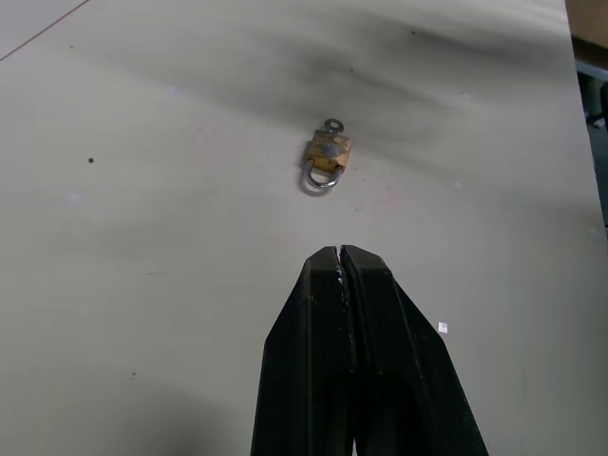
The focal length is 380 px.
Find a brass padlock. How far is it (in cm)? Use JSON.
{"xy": [328, 152], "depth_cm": 20.5}
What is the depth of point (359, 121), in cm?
23.5
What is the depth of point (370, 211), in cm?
19.8
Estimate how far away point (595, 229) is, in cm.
21.9
